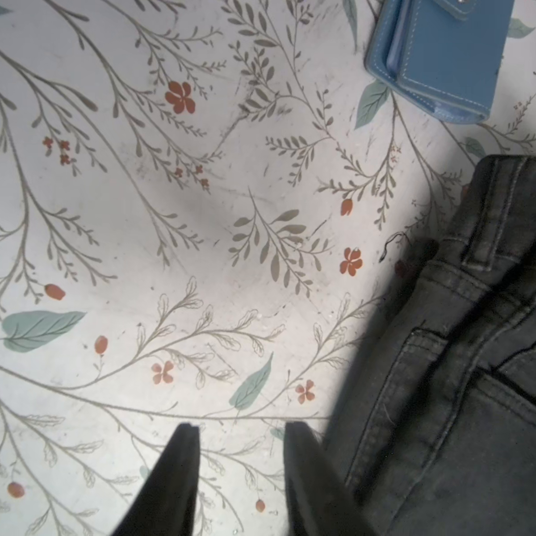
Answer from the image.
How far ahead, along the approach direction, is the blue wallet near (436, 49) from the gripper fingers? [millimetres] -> about 137 mm
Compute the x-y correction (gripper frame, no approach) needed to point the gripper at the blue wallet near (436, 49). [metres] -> right 0.110 m / up 0.114 m
